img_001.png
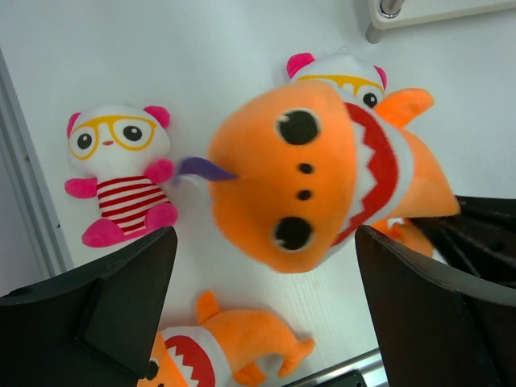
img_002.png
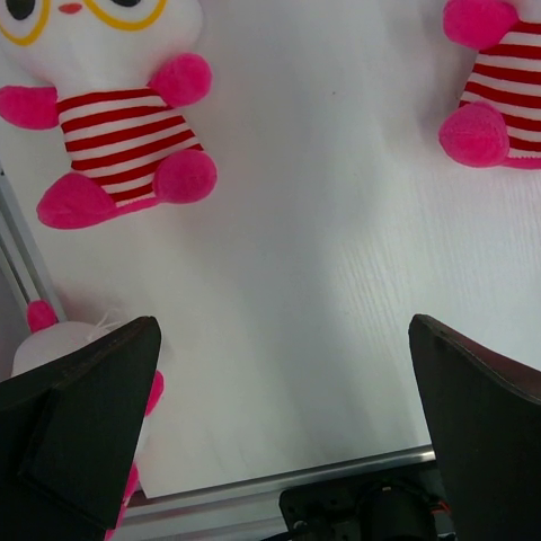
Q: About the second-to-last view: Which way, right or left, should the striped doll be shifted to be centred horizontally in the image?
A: Right.
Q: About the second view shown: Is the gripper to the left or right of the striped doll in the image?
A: Right.
